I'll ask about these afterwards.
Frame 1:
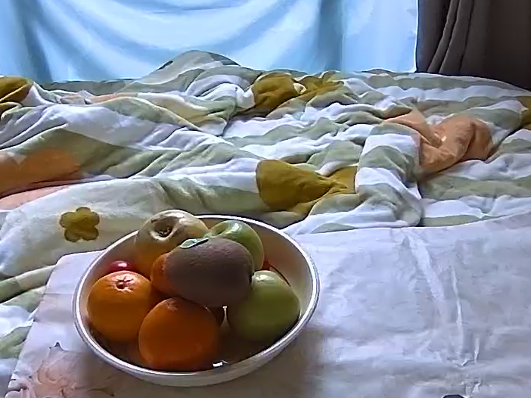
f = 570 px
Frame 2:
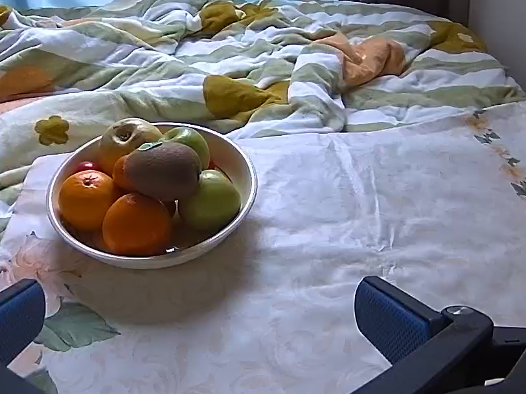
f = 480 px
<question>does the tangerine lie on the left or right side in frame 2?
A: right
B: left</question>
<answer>B</answer>
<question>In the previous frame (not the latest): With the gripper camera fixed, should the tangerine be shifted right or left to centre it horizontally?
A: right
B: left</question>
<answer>A</answer>
